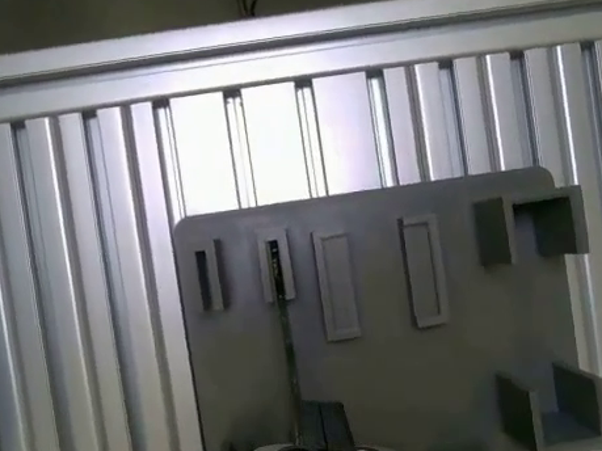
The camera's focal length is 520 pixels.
Quick one: depth of the plate at (412,386)?

Approx. 27.5cm

I want to know how far the spot at pixel (593,13) is from the camera.

Approx. 30.1cm

What depth would a depth sensor at the camera report for the spot at pixel (516,41)?

Approx. 29.8cm

Report the depth value at the spot at pixel (471,353).

Approx. 27.8cm

What depth does the camera see the spot at pixel (146,420) at?

Approx. 27.6cm

Estimate how far from the lens the spot at pixel (193,193) is.

Approx. 28.3cm

